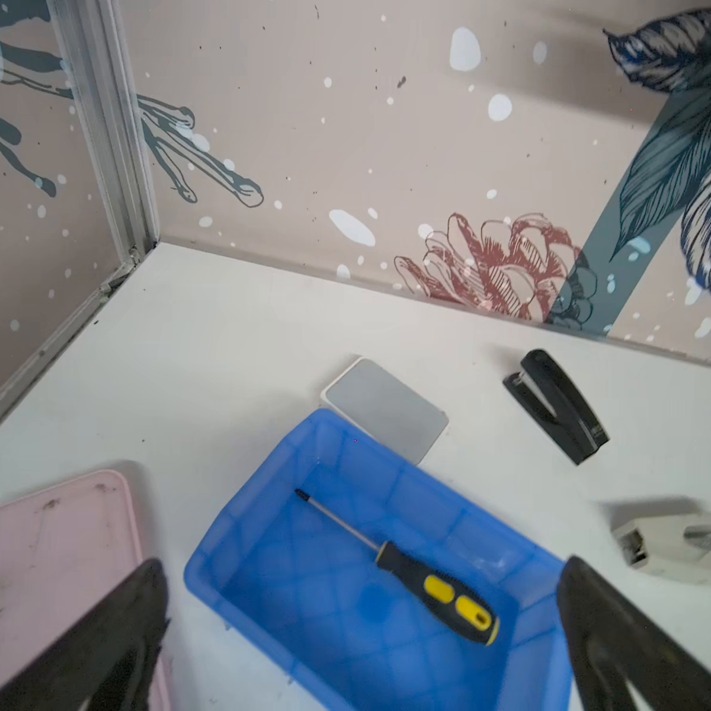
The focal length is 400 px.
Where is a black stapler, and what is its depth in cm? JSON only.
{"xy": [541, 386], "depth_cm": 38.3}
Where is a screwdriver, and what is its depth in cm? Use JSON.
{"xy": [447, 596], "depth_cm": 24.7}
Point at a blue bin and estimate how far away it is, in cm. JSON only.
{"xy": [281, 571], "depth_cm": 26.8}
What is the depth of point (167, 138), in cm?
45.1
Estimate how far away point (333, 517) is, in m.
0.294
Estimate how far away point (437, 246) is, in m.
0.501
